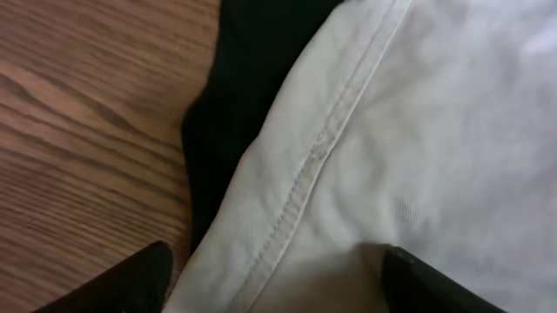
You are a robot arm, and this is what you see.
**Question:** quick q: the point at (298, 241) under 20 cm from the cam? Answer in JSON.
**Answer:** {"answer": true}

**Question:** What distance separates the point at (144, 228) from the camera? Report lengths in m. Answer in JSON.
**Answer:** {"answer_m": 0.108}

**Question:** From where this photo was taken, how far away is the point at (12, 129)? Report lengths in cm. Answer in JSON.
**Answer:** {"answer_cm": 10.9}

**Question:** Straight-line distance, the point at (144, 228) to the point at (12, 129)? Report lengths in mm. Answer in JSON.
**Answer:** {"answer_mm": 65}

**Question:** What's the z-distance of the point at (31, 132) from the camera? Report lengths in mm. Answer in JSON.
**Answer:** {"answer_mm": 109}

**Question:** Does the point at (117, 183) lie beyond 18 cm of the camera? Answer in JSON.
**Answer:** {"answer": false}

